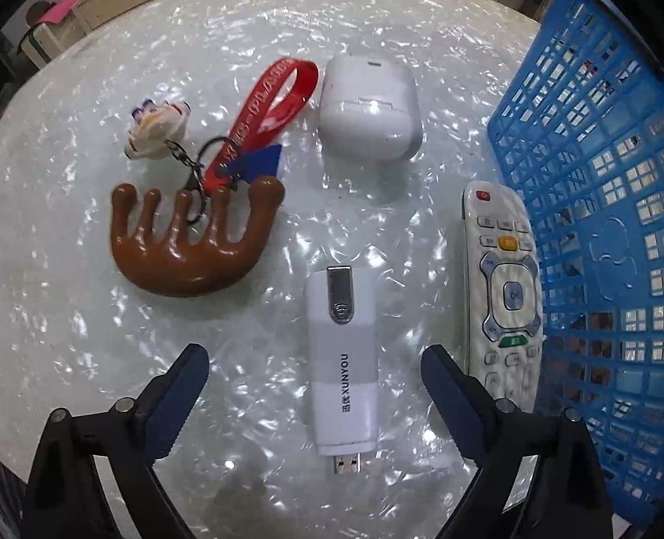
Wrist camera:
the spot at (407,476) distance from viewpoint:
4.6 inches
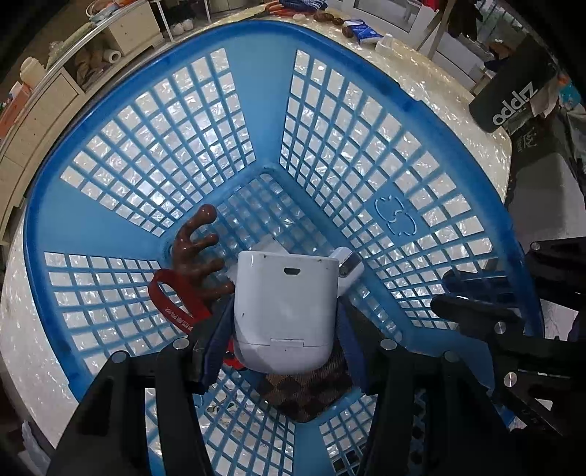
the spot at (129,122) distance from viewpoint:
3.4 inches
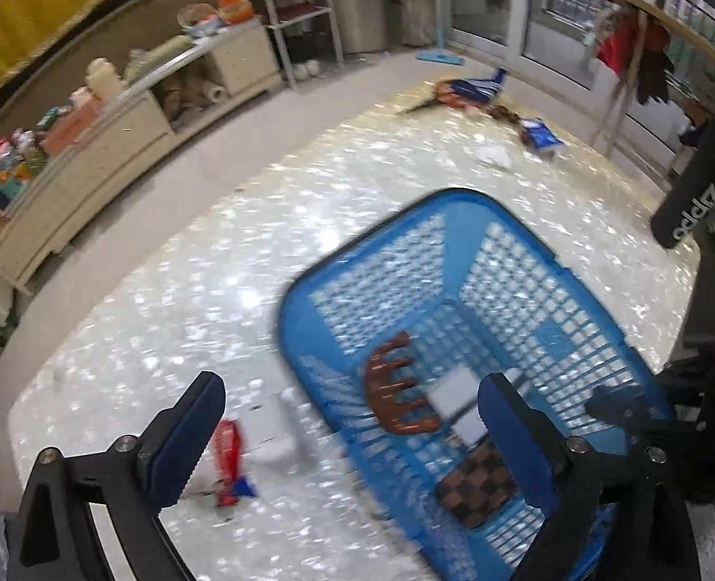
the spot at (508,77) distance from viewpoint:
52.7 inches
